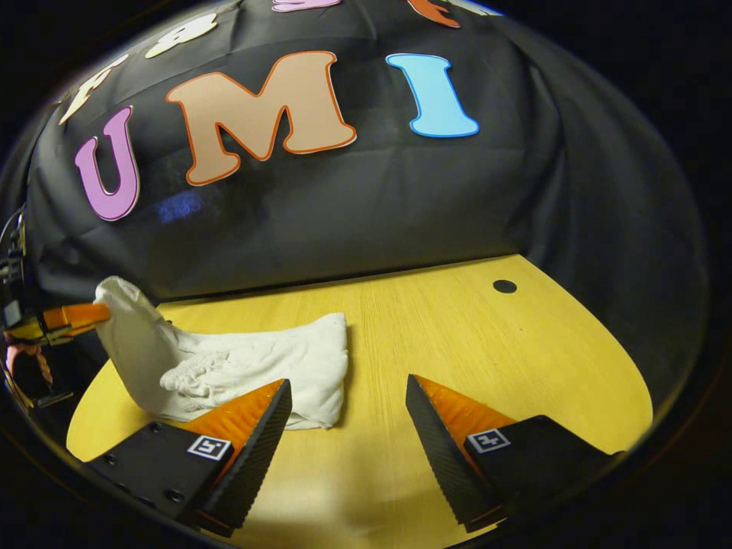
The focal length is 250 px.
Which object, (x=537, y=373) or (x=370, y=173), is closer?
(x=537, y=373)

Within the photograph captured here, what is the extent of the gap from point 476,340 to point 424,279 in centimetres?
22.9

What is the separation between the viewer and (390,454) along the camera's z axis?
0.716 feet

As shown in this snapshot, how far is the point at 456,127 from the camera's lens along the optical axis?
39.1cm

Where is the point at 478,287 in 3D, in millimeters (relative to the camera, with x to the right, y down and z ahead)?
(257, 31, 517)

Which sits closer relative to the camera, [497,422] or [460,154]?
[497,422]

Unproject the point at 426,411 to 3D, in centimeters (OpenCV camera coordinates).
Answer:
(3.3, 8.0, 10.7)

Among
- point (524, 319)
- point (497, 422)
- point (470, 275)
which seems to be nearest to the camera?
point (497, 422)

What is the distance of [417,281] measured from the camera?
0.564 m

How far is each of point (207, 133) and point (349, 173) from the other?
31.3 cm

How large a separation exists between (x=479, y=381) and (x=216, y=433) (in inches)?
13.40

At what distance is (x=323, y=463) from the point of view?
21.1 centimetres

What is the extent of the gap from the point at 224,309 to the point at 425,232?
537 mm

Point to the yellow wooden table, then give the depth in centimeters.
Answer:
(467, 336), 39.0 centimeters

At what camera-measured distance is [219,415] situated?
8.6 centimetres

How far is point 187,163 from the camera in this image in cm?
36.1

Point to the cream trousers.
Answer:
[252, 366]

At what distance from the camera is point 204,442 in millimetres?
55

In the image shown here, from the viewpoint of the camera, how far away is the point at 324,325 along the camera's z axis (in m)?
0.404
